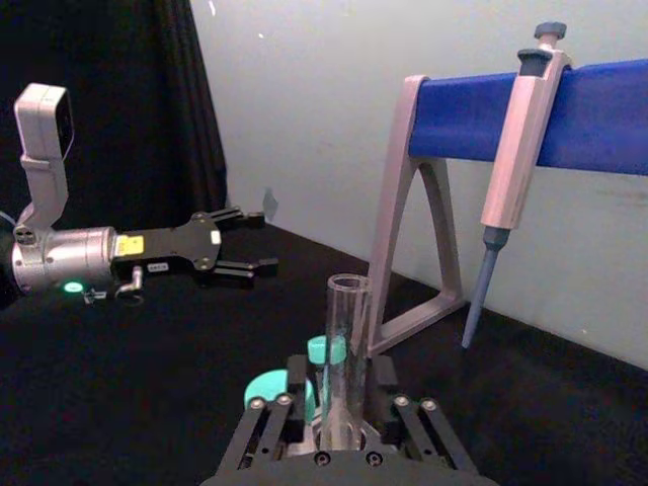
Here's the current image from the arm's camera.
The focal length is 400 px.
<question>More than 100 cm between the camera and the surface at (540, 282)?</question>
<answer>no</answer>
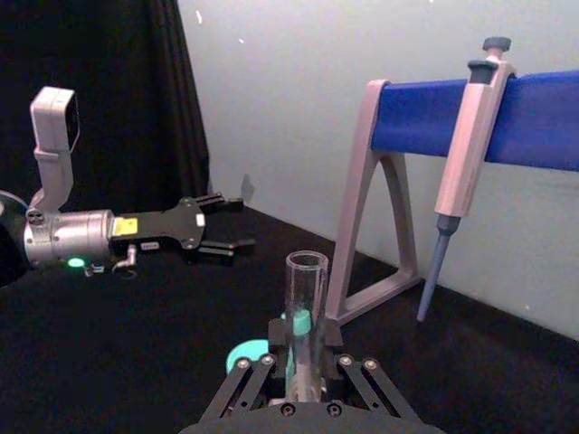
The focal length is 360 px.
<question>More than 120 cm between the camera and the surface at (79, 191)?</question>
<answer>no</answer>
